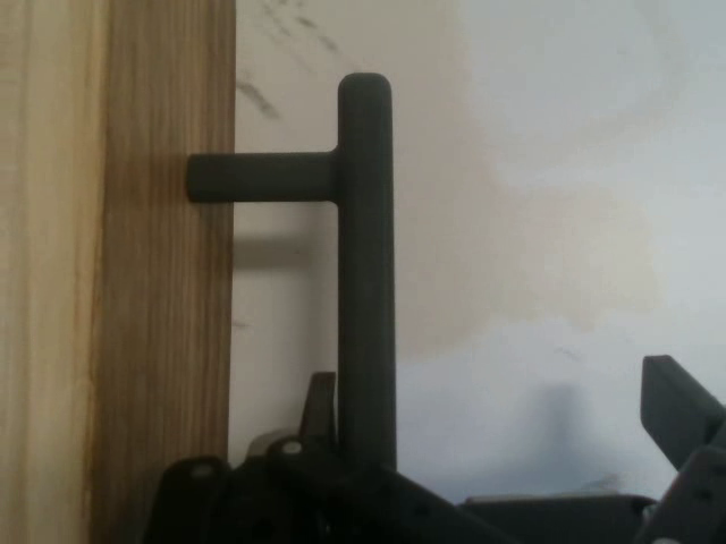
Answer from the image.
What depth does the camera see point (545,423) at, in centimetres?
About 23.5 cm
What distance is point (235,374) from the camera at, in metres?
About 0.245 m
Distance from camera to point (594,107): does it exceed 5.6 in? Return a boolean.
True
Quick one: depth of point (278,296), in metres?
About 0.248 m
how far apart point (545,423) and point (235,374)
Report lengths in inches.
About 4.3 in
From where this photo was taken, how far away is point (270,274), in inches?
About 9.8 in
